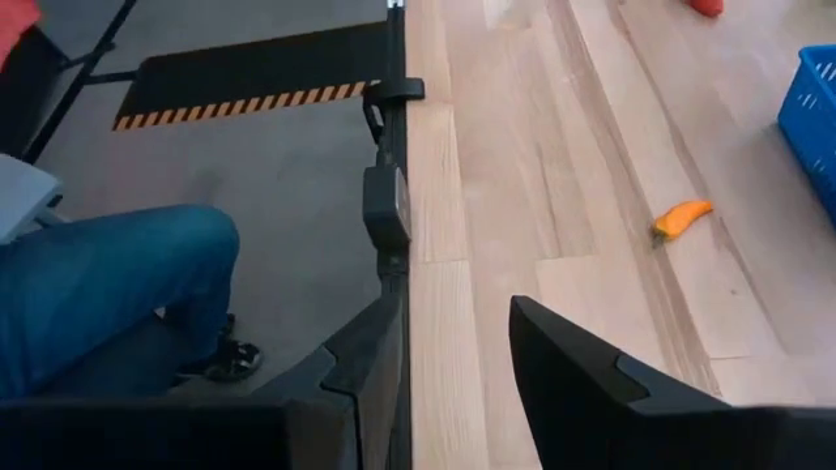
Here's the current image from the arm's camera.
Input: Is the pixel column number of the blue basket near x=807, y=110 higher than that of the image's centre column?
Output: Yes.
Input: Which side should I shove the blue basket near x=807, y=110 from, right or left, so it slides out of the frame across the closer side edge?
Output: Left.
